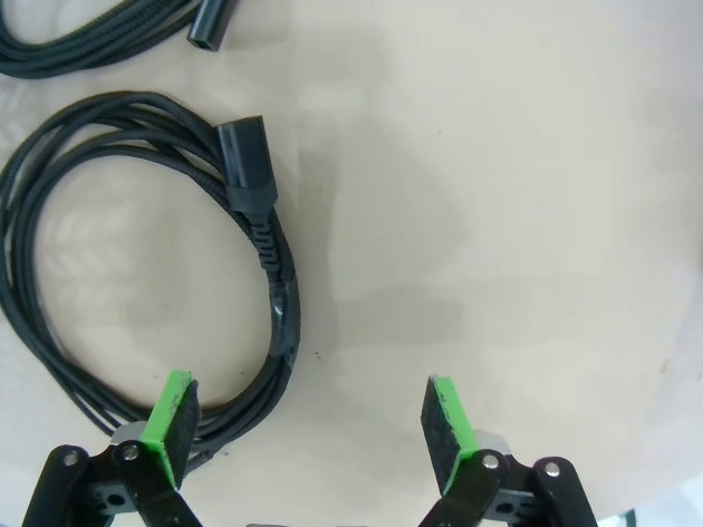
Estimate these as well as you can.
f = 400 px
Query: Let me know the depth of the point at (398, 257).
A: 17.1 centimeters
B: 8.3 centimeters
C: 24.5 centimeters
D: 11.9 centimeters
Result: A
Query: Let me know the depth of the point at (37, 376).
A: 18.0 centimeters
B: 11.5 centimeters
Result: A
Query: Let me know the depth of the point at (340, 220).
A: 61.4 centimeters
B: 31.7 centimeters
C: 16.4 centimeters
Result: C
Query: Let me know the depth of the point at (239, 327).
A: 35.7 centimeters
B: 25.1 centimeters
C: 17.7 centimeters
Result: C
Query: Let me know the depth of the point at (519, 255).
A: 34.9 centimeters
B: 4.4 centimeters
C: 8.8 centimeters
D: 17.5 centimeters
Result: D
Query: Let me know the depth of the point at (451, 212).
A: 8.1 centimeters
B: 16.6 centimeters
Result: B
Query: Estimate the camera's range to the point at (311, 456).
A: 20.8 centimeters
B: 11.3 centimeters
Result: A
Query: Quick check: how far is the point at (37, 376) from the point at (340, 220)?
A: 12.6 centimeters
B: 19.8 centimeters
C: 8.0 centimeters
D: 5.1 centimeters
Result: B
